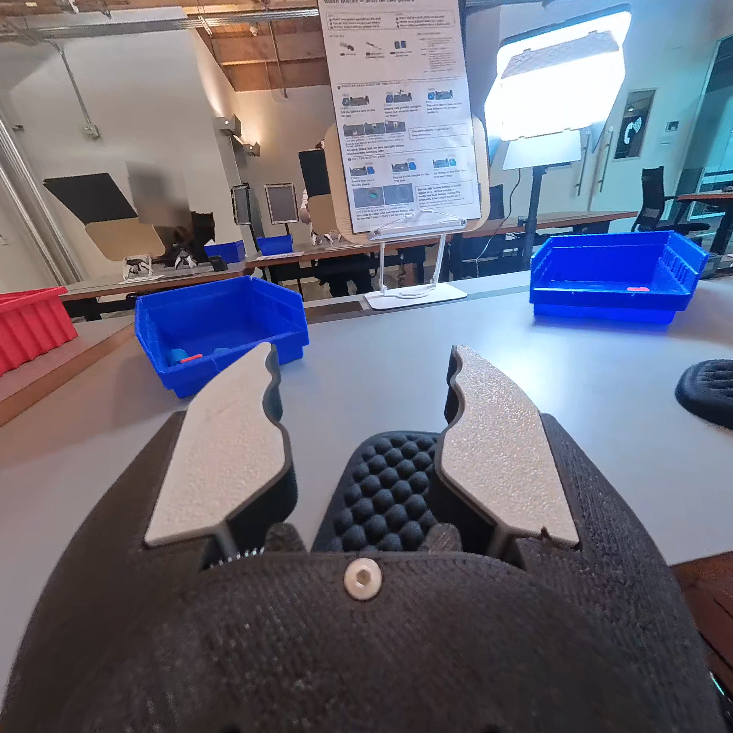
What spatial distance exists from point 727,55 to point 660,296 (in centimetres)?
699.2

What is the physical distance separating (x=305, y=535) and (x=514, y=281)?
2.603ft

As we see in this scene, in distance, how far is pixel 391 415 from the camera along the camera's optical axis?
0.346 meters

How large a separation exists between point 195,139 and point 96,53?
45.03 inches

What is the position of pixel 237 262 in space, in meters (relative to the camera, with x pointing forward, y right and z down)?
(2.140, -0.882, -0.712)

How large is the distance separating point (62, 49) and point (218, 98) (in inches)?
62.48

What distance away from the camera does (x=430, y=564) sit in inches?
2.03

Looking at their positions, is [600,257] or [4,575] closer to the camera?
[4,575]

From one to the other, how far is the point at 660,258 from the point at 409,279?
173.7cm

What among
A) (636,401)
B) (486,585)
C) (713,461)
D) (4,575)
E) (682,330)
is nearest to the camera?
(486,585)

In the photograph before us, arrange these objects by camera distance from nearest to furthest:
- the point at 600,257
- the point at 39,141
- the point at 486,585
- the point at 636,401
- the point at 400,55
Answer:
the point at 486,585
the point at 636,401
the point at 400,55
the point at 600,257
the point at 39,141

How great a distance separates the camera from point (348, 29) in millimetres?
601

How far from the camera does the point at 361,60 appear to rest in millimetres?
610

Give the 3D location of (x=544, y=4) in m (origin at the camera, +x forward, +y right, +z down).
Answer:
(3.712, 2.119, -4.303)

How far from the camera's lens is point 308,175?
66.78 inches

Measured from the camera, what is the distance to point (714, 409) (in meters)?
0.283

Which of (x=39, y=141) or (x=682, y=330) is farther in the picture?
(x=39, y=141)

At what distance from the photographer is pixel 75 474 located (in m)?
0.312

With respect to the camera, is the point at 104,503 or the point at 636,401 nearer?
the point at 104,503

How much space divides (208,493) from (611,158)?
665.5cm

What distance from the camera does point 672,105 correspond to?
14.661 ft

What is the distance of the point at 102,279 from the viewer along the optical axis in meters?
2.098

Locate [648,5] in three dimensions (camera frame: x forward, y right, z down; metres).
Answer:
(3.910, 3.539, -4.522)
